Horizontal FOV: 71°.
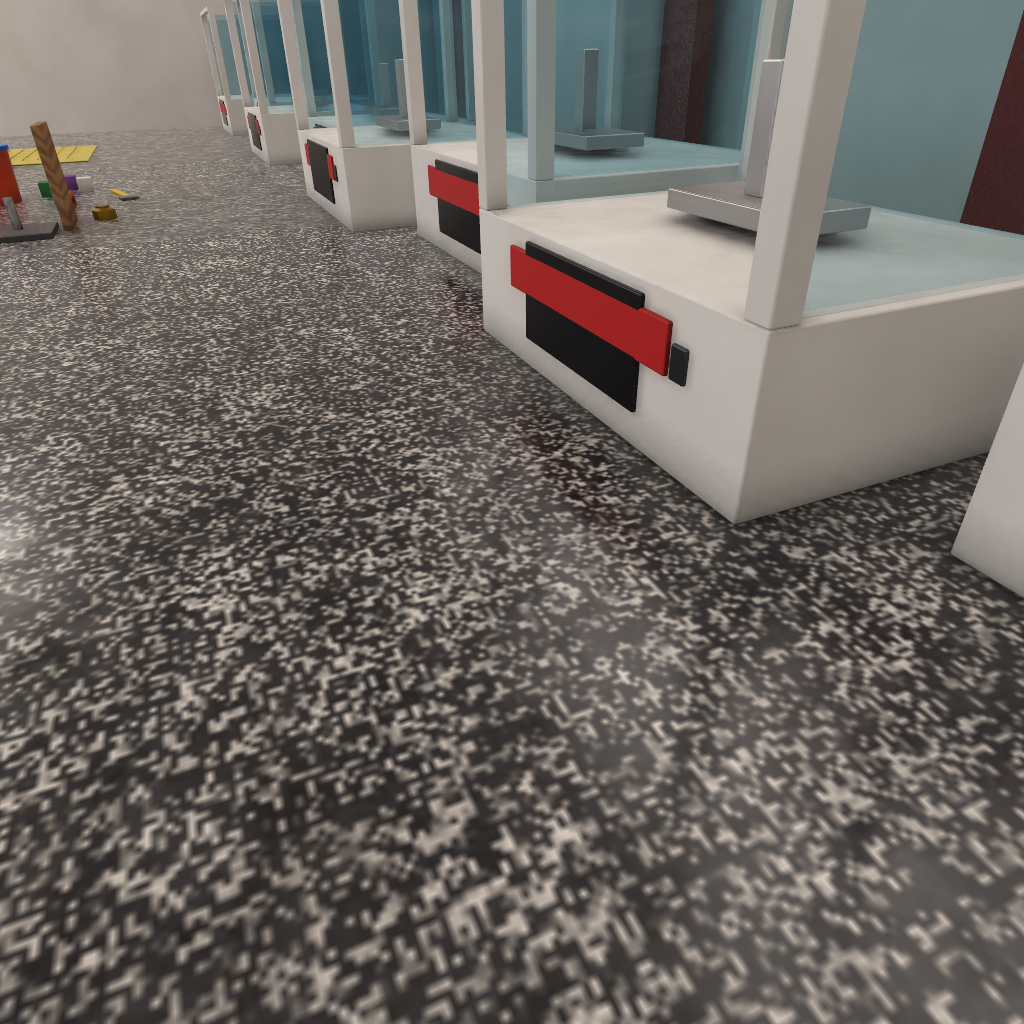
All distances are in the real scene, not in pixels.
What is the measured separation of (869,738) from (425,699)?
209mm

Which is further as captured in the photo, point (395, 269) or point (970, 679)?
point (395, 269)

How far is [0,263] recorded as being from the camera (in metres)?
1.158

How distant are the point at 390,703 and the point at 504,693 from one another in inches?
2.22

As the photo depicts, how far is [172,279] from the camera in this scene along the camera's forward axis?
105.3 centimetres

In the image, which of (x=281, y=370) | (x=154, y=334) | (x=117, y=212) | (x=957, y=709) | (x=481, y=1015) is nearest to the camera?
(x=481, y=1015)

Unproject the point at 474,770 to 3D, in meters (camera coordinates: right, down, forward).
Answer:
(-0.017, 0.115, 0.317)

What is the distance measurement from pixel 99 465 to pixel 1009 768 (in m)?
0.619

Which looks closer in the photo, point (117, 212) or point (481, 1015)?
point (481, 1015)

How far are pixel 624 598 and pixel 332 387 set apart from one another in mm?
405

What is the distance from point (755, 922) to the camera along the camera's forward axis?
0.850 ft

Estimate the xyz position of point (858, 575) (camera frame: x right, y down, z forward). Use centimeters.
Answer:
(20.9, 3.8, 43.0)

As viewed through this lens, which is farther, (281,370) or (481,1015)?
(281,370)

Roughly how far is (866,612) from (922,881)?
161mm

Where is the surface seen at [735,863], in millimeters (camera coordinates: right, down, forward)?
(87, 137, 278)

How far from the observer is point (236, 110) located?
3.106 m

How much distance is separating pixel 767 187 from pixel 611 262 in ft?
0.583

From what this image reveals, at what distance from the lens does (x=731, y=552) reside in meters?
0.452

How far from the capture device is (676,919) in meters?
0.261

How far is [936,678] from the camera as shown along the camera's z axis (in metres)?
0.358

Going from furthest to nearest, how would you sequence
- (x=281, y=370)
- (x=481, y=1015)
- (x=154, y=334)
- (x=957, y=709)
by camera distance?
1. (x=154, y=334)
2. (x=281, y=370)
3. (x=957, y=709)
4. (x=481, y=1015)

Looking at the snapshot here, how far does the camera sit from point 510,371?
2.363ft

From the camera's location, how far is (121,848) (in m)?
0.288
